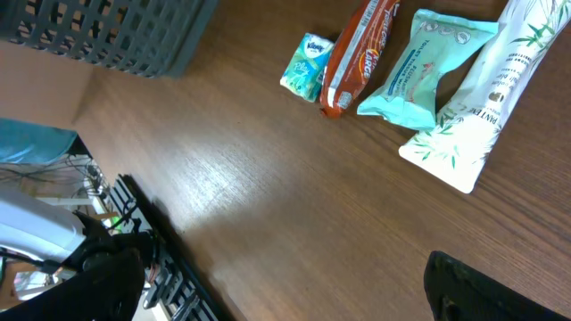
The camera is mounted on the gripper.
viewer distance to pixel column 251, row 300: 409 millimeters
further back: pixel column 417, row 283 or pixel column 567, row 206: pixel column 417, row 283
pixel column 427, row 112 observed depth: 271 millimeters
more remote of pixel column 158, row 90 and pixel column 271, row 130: pixel column 158, row 90
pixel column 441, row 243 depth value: 289 millimeters
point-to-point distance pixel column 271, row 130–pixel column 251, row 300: 245 millimeters
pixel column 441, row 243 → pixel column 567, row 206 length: 104 millimeters
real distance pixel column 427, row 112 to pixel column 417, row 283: 174 millimeters
